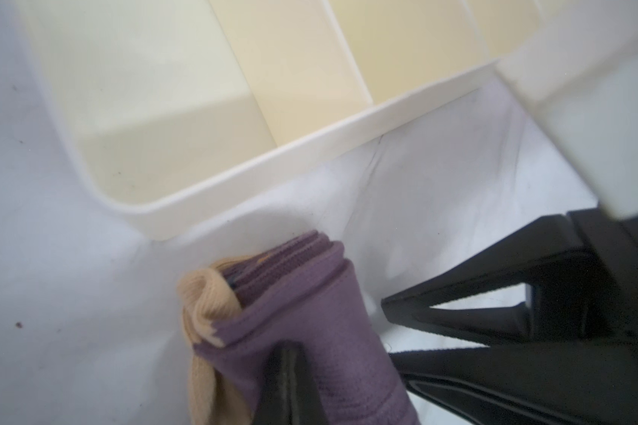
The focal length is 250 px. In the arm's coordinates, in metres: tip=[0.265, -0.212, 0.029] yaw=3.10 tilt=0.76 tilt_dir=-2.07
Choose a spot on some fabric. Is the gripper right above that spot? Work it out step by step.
Fabric: pixel (296, 285)
Where the gripper would land: (267, 343)
Offset right in the image ≈ -0.002 m
Offset up in the image ≈ 0.025 m
Image right, in the arm's axes = (cos(yaw), sin(yaw)) = (cos(3.10), sin(3.10)) = (-0.999, 0.042)
Image up, in the arm's axes = (-sin(yaw), cos(yaw)) = (-0.042, -0.999)
Move = offset right × image right + offset up × image up = -0.002 × (-0.999, 0.042) + 0.025 × (-0.042, -0.999) = (0.001, -0.025) m
Goal = tip + move = (0.265, -0.212) + (0.001, -0.025) = (0.266, -0.237) m
Distance to move = √(0.001² + (-0.025)²) = 0.025 m
Lined up (within 0.02 m)? 0.025 ≥ 0.02, so no
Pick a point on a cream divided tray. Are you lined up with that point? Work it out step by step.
Cream divided tray: pixel (205, 95)
Where the gripper would land: (267, 343)
Offset right in the image ≈ -0.033 m
Offset up in the image ≈ 0.107 m
Image right, in the arm's axes = (cos(yaw), sin(yaw)) = (cos(3.10), sin(3.10)) = (-0.999, 0.042)
Image up, in the arm's axes = (-sin(yaw), cos(yaw)) = (-0.042, -0.999)
Move = offset right × image right + offset up × image up = -0.033 × (-0.999, 0.042) + 0.107 × (-0.042, -0.999) = (0.028, -0.108) m
Goal = tip + move = (0.265, -0.212) + (0.028, -0.108) = (0.293, -0.320) m
Distance to move = √(0.028² + (-0.108)²) = 0.112 m
Lined up (within 0.02 m)? 0.112 ≥ 0.02, so no
